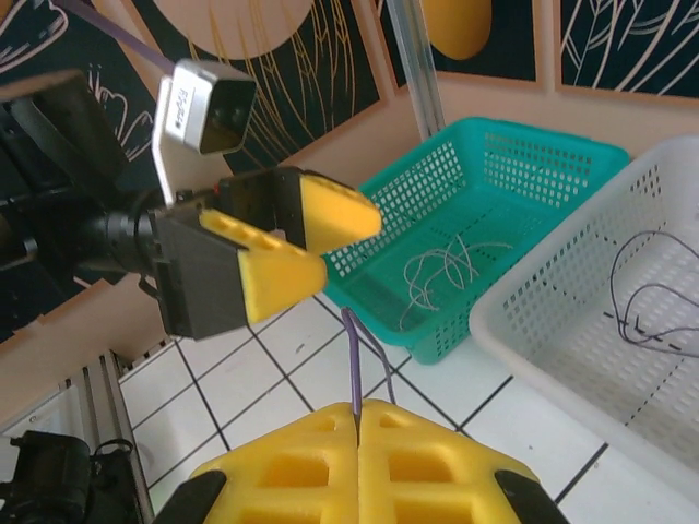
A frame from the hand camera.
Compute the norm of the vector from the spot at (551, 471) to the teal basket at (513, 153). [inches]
~16.1 inches

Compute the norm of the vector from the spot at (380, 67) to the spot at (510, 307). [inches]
~21.8 inches

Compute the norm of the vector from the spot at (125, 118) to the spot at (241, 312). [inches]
~20.7 inches

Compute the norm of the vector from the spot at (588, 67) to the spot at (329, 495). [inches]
~26.2 inches

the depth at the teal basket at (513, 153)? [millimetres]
~598 millimetres

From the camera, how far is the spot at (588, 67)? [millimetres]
~563 millimetres

